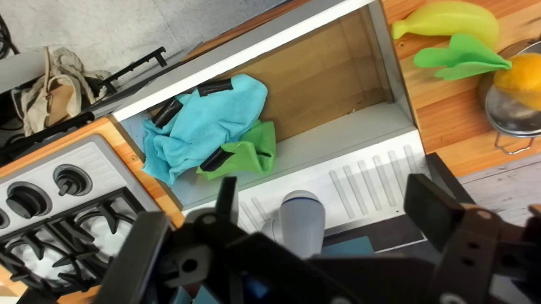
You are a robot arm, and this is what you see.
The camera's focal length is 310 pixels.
depth of the tap nozzle at x=302, y=223: 37 cm
sensor-to-green cloth at x=257, y=145 distance: 39 cm
d(the blue towel at x=211, y=124, the spot at x=250, y=39): 12 cm
the spot at x=250, y=39 z-depth: 39 cm
the blue towel at x=211, y=124 or the sink at x=254, y=52 farther away: the blue towel
